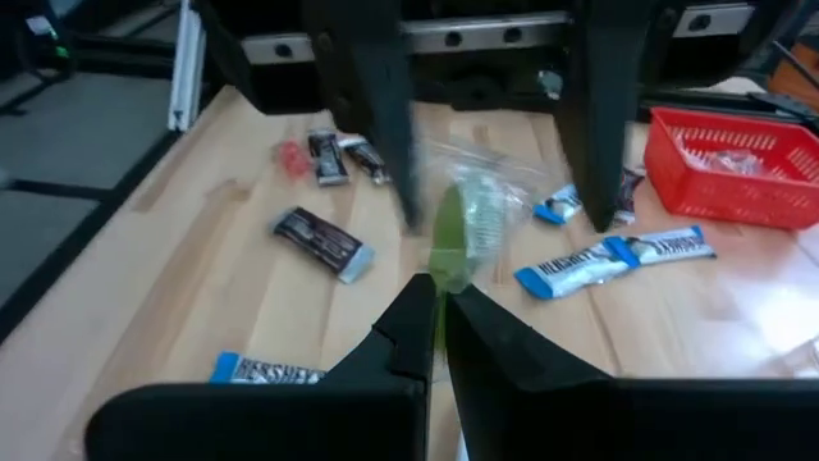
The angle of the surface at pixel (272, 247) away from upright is 90°.
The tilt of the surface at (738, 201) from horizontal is 83°.
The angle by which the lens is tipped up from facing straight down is 48°.
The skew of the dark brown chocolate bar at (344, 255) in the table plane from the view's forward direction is 60°.
